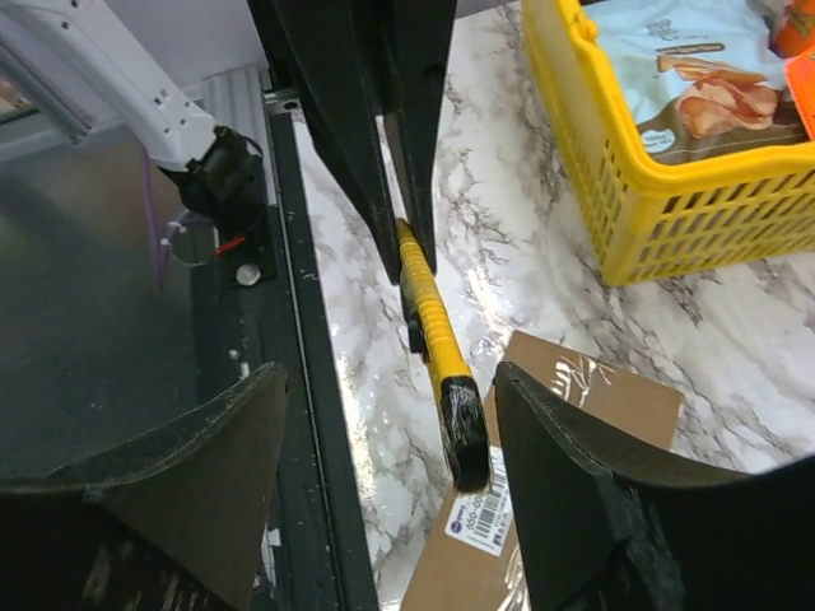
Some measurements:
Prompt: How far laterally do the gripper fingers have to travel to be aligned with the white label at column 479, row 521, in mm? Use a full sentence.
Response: The side offset from the fingertips to the white label at column 479, row 521 works out to 59 millimetres to the right.

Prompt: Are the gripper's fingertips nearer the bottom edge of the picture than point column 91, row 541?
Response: No.

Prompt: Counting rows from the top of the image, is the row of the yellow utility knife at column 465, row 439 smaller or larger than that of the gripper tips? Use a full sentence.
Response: The row number is larger for the yellow utility knife at column 465, row 439.

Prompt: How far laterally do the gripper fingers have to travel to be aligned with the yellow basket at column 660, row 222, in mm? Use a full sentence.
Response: The side offset from the fingertips to the yellow basket at column 660, row 222 works out to 203 millimetres to the right.

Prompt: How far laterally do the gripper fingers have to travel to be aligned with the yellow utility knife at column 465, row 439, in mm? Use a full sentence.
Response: The side offset from the fingertips to the yellow utility knife at column 465, row 439 works out to 19 millimetres to the right.

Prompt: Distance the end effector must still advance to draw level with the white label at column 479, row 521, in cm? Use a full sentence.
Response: In the gripper's forward direction, the gap from the tips to the white label at column 479, row 521 measures 4.0 centimetres.

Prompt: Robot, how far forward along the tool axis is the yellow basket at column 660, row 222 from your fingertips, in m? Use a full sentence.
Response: For the fingertips to be even with the yellow basket at column 660, row 222, the arm must advance 0.219 metres.

